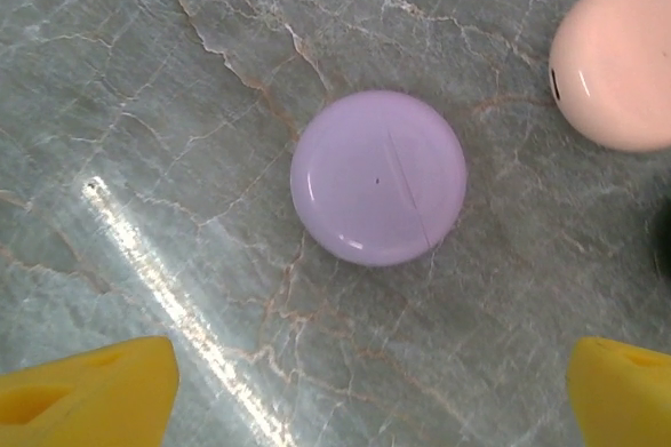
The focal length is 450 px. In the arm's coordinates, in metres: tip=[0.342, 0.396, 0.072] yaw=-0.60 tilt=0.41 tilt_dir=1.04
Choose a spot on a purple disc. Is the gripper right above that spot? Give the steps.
Purple disc: pixel (380, 173)
Going straight down, the gripper lands at: (376, 293)
Error right in the picture ≈ 0.002 m
Error up in the picture ≈ 0.038 m
Picture right, in the arm's axes = (cos(yaw), sin(yaw)) = (cos(-0.60), sin(-0.60)) = (0.825, -0.565)
Picture up, in the arm's axes = (-sin(yaw), cos(yaw)) = (0.565, 0.825)
Move = error right * picture right + error up * picture up = 0.002 * (0.825, -0.565) + 0.038 * (0.565, 0.825) = (0.023, 0.030) m
Target = tip + move = (0.342, 0.396) + (0.023, 0.030) = (0.365, 0.426) m
Distance to move = sqrt(0.023^2 + 0.030^2) = 0.038 m
Lined up (within 0.02 m)? 0.038 >= 0.02, so no
